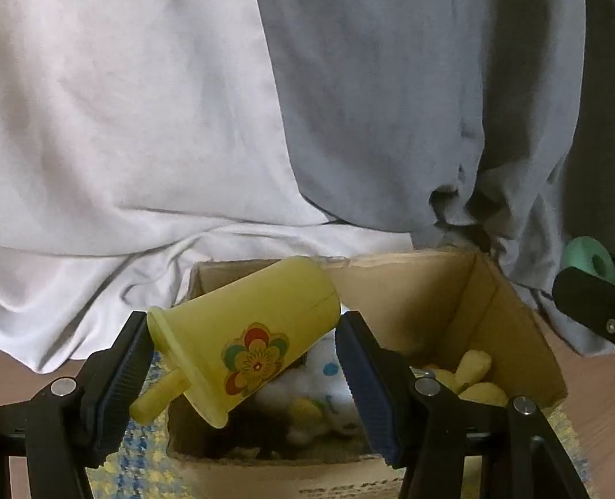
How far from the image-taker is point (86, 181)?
287 mm

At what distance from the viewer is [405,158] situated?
0.341 m

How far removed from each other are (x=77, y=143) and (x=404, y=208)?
0.352 m

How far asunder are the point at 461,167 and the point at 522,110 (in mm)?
101

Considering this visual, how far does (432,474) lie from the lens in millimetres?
55

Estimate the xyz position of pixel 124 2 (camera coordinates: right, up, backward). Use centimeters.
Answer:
(-12.5, 18.0, -18.5)

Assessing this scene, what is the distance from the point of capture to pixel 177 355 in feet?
0.278

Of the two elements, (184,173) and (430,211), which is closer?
(184,173)

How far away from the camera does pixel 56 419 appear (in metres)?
0.055

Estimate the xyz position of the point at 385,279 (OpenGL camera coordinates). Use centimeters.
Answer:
(6.1, -2.3, -27.4)

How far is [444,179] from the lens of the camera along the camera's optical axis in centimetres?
35.7

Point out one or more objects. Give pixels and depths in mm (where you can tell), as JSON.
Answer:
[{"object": "ring", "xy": [589, 265]}, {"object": "open cardboard box", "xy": [526, 343], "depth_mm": 213}, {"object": "flower sticker", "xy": [249, 332], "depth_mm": 95}]

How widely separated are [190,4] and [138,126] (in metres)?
0.115

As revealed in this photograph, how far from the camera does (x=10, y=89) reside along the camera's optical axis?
183mm

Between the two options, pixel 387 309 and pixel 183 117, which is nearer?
pixel 183 117

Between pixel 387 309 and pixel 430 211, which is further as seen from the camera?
pixel 430 211

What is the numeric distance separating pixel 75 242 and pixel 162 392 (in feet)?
0.878

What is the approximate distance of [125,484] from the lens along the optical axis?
232mm
